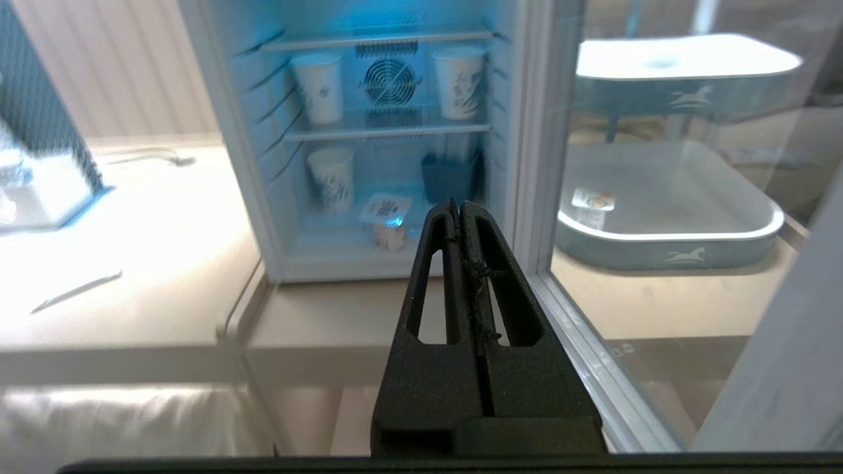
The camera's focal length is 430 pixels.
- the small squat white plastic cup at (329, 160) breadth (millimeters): 61
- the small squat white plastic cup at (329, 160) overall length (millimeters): 106
